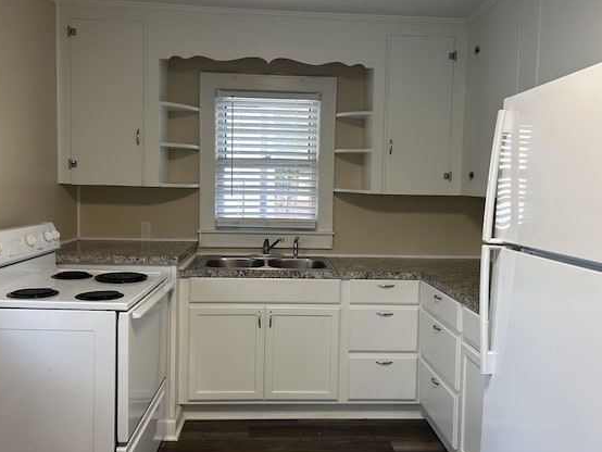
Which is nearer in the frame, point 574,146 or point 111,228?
point 574,146

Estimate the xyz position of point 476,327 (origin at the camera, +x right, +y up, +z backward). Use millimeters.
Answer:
(730, -423, -2139)

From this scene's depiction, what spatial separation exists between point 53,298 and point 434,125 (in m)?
2.32

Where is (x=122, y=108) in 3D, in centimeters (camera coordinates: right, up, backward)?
(-106, 70, -302)

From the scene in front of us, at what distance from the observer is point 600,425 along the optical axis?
1115 mm

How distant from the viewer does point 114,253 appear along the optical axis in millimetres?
2733

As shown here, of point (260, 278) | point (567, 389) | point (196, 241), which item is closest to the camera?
point (567, 389)

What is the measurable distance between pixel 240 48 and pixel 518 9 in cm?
152

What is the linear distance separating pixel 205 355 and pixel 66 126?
1.57 metres

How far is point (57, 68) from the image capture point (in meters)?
2.95

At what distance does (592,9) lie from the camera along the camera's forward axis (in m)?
1.93

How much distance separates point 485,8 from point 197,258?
2.26 metres

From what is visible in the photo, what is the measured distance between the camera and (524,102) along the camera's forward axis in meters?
1.52

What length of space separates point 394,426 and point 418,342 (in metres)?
0.49

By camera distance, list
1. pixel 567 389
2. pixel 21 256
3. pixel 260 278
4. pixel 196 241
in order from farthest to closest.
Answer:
pixel 196 241 → pixel 260 278 → pixel 21 256 → pixel 567 389

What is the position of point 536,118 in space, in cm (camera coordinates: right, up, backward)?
(66, 30, -144)

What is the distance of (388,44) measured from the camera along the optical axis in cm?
311

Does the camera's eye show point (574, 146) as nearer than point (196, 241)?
Yes

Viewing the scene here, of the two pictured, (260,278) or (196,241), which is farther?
(196,241)

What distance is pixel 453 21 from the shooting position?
3.12 meters

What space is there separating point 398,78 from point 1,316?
2442mm

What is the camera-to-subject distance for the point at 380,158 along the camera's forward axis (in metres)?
3.16

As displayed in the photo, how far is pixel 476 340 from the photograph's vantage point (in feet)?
7.04
